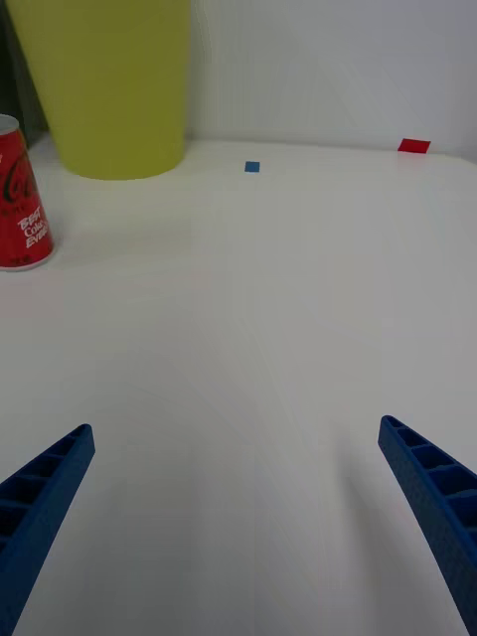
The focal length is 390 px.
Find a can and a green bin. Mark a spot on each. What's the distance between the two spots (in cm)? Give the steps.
Can: at (23, 198), depth ≈ 27.9 cm
Green bin: at (110, 80), depth ≈ 38.5 cm
Gap in the image plane ≈ 15.3 cm
Depth gap = 38.5 - 27.9 = 10.6 cm
Straight-line distance = √(gap in the image plane² + depth gap²) = √(15.3² + 10.6²) = 18.6 cm
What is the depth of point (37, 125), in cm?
57.4
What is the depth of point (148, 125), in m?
0.429
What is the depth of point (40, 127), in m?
0.578
